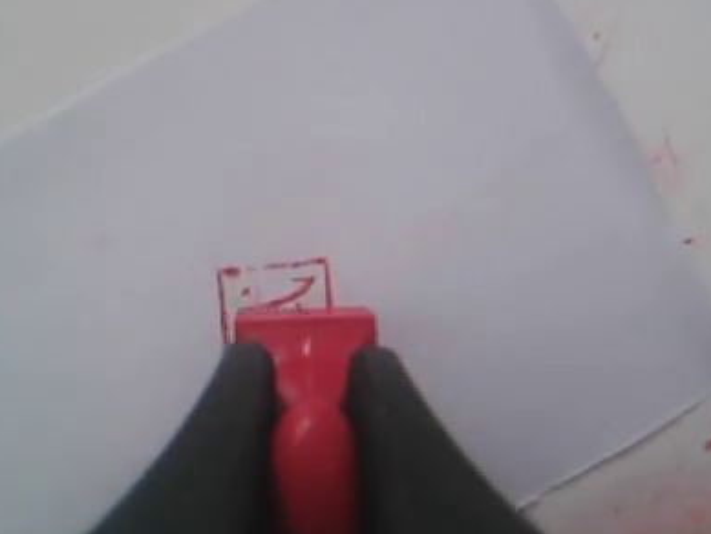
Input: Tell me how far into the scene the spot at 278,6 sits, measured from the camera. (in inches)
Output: 5.9 inches.
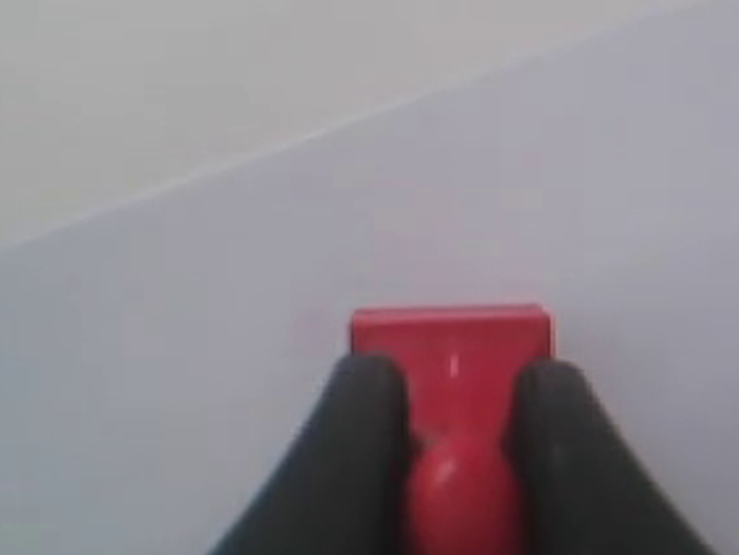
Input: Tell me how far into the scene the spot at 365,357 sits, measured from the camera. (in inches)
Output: 4.7 inches.
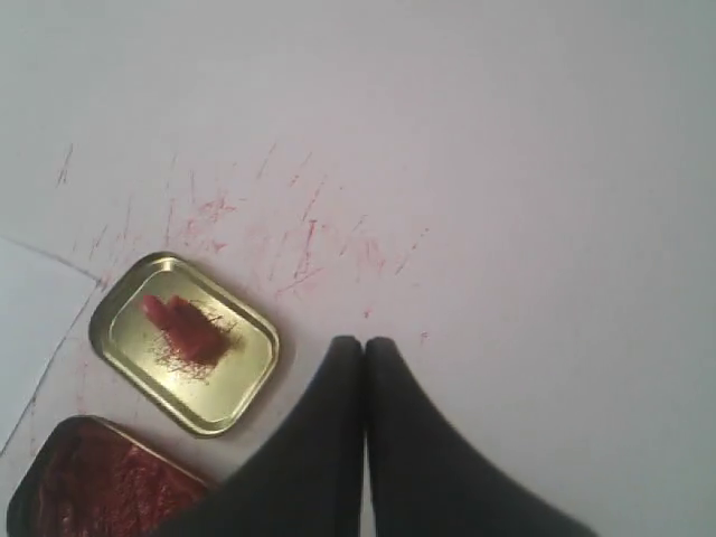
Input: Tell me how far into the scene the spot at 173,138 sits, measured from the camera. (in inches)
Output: 17.5 inches.
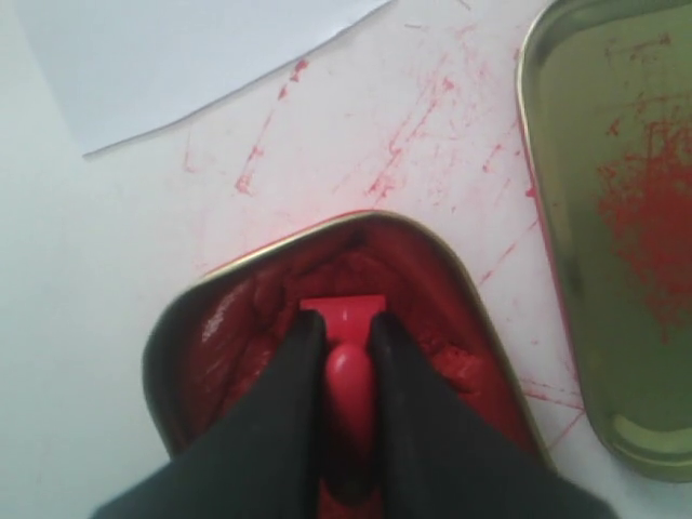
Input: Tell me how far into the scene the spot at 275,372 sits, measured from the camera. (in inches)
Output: 3.7 inches.
